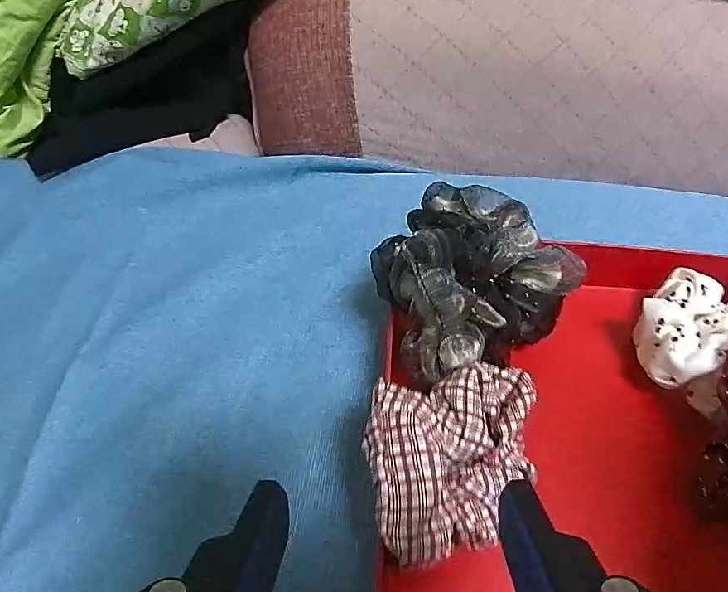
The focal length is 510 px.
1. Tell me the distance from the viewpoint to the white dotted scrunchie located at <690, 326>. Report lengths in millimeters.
around 228mm
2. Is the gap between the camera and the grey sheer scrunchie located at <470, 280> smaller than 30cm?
yes
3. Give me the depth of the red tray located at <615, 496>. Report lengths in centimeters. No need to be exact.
around 20cm
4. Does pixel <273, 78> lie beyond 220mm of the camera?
yes
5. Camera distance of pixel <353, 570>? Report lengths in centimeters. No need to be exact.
around 19cm
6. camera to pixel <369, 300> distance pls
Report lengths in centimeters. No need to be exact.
around 30cm
